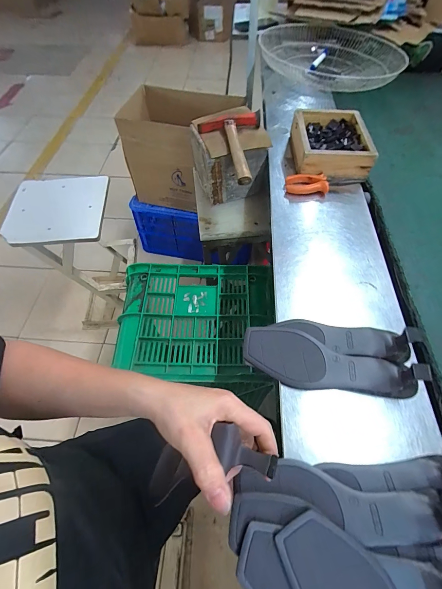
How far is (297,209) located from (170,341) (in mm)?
410

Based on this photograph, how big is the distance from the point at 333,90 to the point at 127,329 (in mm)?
889

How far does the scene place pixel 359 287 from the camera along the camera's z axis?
1.549 feet

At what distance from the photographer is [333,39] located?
101.0cm

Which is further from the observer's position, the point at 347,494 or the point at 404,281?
the point at 404,281

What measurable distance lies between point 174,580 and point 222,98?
5.233ft

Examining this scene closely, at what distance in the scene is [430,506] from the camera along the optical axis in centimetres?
30.0

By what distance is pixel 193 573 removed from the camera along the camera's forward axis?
2.898 ft

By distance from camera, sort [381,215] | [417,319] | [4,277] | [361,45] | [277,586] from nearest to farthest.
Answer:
1. [277,586]
2. [417,319]
3. [381,215]
4. [361,45]
5. [4,277]

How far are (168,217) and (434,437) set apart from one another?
4.321 feet

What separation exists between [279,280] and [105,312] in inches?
43.63

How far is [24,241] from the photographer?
0.845 m

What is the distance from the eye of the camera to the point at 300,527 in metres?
0.284

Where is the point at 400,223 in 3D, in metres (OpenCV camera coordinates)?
(0.372, -0.148, 0.588)

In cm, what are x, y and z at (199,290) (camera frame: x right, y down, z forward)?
(-5.6, -1.0, 75.1)

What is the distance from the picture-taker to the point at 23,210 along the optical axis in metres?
0.950

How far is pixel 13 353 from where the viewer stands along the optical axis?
313 mm

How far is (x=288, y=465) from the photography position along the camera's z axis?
32.6 cm

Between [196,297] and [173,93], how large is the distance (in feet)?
3.356

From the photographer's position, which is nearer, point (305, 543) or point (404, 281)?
point (305, 543)

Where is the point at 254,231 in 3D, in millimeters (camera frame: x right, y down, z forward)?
(87, -160, 727)

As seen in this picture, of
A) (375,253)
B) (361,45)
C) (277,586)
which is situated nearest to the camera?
(277,586)

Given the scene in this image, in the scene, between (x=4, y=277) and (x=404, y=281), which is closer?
(x=404, y=281)
